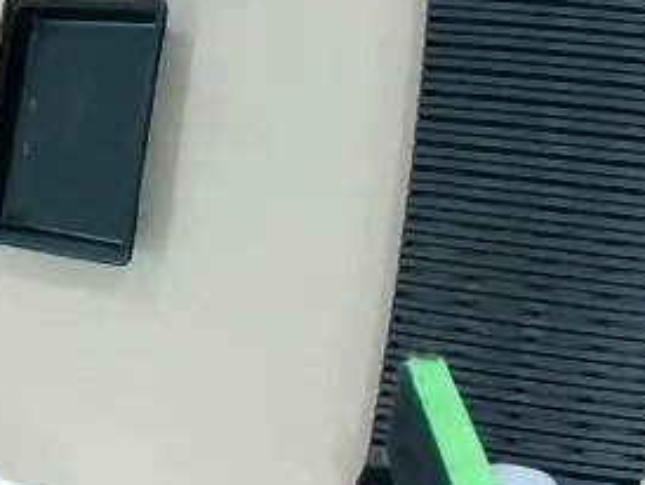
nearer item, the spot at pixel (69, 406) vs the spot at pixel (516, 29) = spot at pixel (516, 29)
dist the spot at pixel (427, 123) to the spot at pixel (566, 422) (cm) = 20.6
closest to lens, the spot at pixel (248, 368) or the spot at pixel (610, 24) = spot at pixel (610, 24)
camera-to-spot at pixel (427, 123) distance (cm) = 52.7
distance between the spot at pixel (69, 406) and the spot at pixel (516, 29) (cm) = 41.4
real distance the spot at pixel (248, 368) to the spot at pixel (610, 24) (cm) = 32.8
